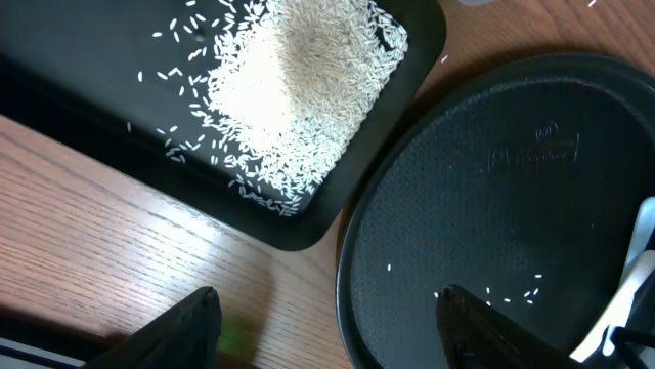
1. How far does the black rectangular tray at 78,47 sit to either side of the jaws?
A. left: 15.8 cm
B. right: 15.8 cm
A
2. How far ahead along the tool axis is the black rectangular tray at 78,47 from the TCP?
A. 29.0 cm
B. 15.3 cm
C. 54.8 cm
B
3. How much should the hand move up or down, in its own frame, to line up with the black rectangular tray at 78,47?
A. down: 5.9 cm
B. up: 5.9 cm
B
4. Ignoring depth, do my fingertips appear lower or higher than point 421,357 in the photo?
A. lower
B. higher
B
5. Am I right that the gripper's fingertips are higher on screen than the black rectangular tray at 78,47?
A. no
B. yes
A
